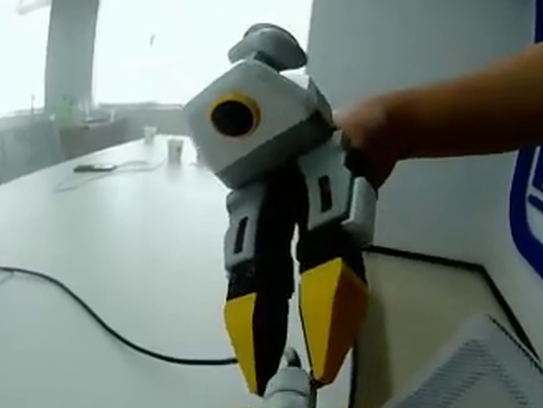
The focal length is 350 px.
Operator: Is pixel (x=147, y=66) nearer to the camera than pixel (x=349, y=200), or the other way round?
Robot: Pixel (x=349, y=200)
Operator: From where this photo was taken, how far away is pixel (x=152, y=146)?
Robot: Approx. 172.2 cm
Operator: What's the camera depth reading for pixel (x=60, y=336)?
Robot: Approx. 37.2 cm
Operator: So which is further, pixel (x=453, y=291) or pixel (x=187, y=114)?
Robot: Pixel (x=453, y=291)
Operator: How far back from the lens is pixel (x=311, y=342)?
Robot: Approx. 12.9 cm
